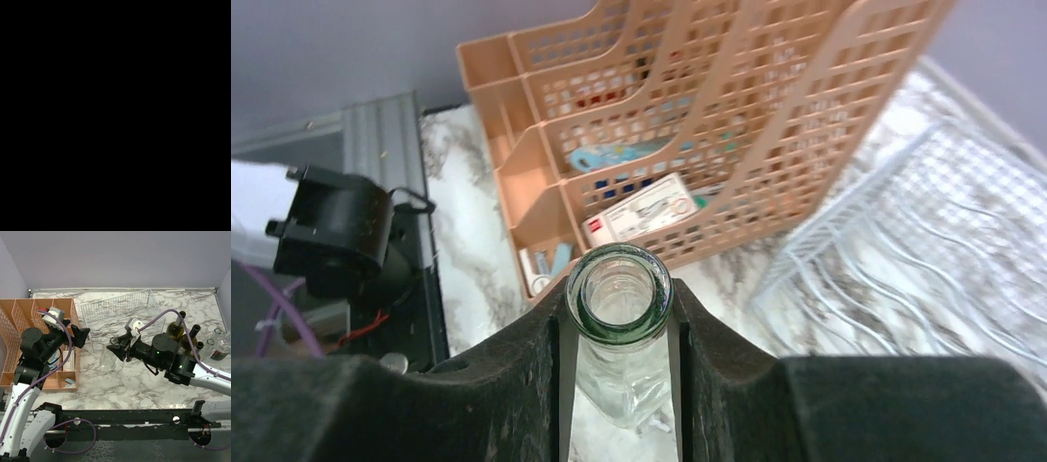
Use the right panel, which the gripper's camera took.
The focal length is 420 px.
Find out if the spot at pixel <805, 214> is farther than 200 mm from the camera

yes

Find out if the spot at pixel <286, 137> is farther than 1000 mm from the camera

no

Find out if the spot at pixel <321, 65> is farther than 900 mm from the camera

no

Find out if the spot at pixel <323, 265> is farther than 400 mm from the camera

no

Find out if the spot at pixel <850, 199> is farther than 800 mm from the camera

no

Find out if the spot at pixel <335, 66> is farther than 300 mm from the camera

yes

